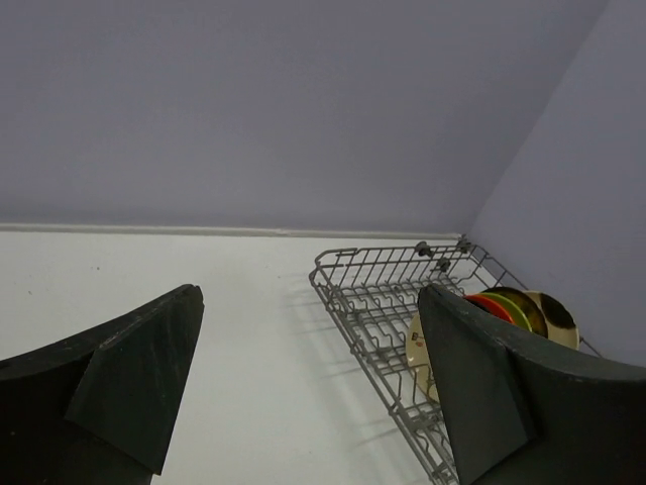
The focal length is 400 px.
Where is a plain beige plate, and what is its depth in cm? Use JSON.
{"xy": [416, 346], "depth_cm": 61.5}
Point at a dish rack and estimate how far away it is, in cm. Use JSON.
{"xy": [366, 287], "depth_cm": 75.1}
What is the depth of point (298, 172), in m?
0.773
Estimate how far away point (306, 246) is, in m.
0.808
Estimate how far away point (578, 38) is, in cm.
82.5
